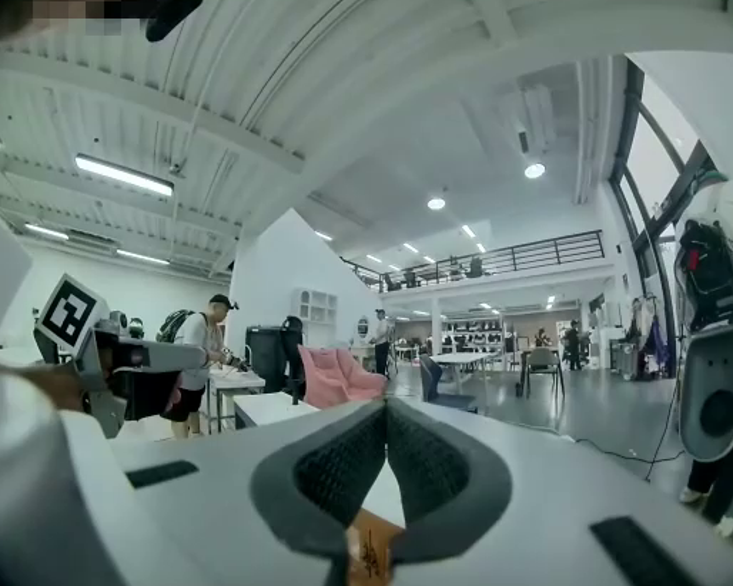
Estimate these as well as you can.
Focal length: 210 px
camera range to the point at (298, 127):
150 cm
nearer to lens (the point at (278, 193) / the point at (458, 133)):
the point at (278, 193)
farther item, the point at (556, 248) vs the point at (521, 234):
the point at (521, 234)
distance from camera to the point at (237, 375):
207 cm
depth at the point at (328, 250):
490 cm
Distance (the point at (556, 248), the point at (278, 193)):
656 cm
